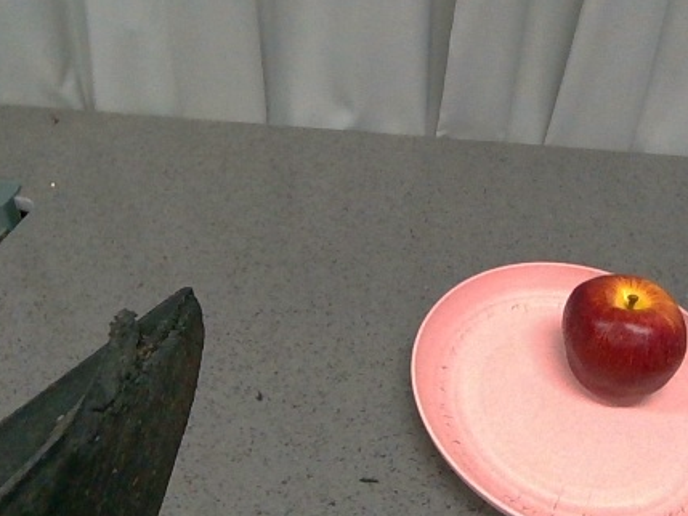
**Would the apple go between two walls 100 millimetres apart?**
yep

